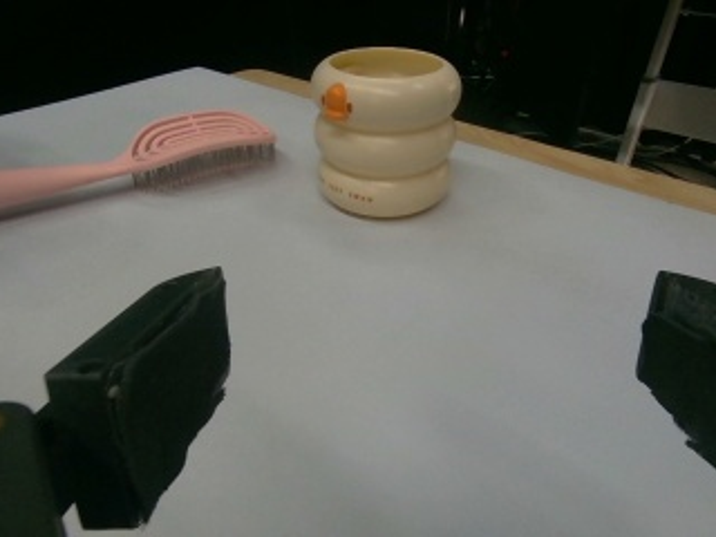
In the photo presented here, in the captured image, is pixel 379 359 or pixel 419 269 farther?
pixel 419 269

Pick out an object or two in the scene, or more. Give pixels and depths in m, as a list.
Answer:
- cup (388,126): 0.304 m

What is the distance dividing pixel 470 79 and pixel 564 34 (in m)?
0.360

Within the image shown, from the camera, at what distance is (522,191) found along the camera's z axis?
15.13 inches

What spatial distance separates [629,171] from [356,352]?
37.1cm

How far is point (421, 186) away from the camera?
338mm

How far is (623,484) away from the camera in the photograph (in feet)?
0.618

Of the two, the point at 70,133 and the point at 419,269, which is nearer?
the point at 419,269

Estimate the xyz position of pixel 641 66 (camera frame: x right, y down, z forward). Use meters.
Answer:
(0.991, -0.709, 1.637)

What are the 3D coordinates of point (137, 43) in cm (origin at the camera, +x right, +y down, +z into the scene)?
(-51.8, -53.2, 117.1)

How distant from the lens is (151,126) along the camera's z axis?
40.4cm

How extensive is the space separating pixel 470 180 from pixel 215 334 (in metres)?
0.348

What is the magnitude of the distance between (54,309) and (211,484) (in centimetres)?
15.3

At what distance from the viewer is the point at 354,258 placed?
0.315 meters

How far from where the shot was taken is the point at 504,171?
1.359 ft

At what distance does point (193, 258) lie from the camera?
317 mm

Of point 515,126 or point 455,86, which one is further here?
point 515,126

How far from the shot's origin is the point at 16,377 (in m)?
0.242
